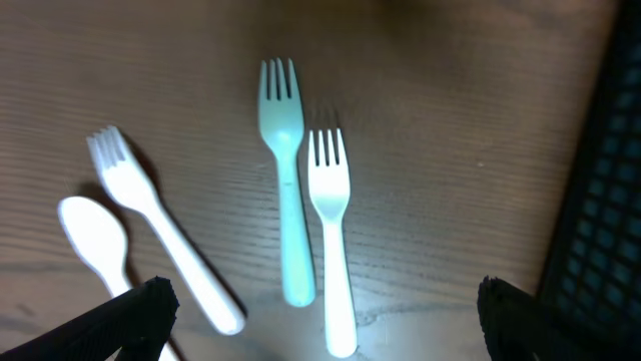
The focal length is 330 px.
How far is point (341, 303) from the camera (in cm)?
22.4
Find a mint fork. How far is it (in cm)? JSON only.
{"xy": [281, 125], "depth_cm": 19.2}
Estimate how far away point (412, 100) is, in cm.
19.7
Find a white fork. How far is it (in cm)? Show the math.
Position in the image: (127, 185)
Opposite edges: (94, 134), (232, 334)
Size in the image = √((232 - 94)² + (334 - 134)²) = 243 px
True size ≈ 16.0 cm
Depth = focal length × true size / size in the image = 330 × 16.0 / 243 = 21.7 cm
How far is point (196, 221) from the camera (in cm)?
21.5
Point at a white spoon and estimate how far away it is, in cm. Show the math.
Position in the image: (94, 230)
Opposite edges: (77, 254), (124, 230)
Size in the image = √((124 - 77)² + (254 - 230)²) = 53 px
True size ≈ 3.6 cm
Depth = focal length × true size / size in the image = 330 × 3.6 / 53 = 22.4 cm
